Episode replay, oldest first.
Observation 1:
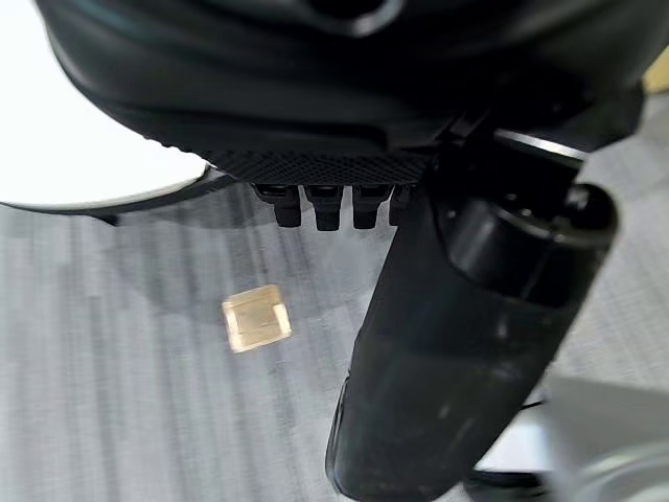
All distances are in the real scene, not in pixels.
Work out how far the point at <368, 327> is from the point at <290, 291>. 62.9 cm.
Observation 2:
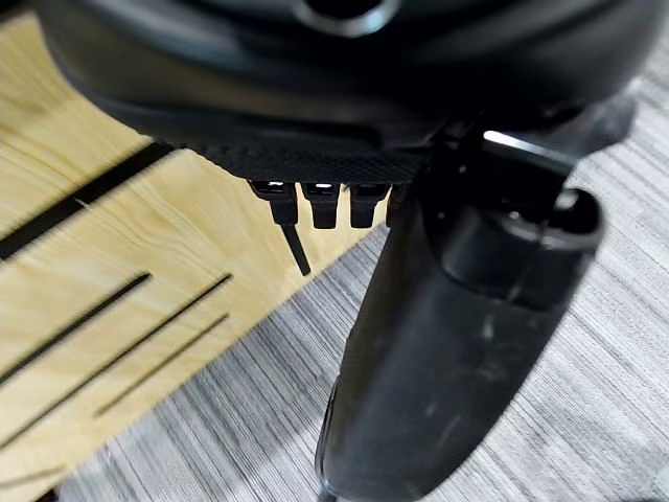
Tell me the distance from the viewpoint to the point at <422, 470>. 8.4 cm.
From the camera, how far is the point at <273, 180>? 8.9 cm.
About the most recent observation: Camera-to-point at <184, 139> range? 6.2 cm.
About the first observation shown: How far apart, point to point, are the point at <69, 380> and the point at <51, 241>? 34.4 cm.
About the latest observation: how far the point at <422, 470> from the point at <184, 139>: 9.6 cm.
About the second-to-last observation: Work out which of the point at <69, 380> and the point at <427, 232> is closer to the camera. The point at <427, 232>.
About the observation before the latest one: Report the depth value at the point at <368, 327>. 7.1 cm.
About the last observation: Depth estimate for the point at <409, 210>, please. 6.2 cm.
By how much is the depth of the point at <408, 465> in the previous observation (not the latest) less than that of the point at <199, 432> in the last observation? 47.4 cm.
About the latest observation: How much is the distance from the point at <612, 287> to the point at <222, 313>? 71.5 cm.
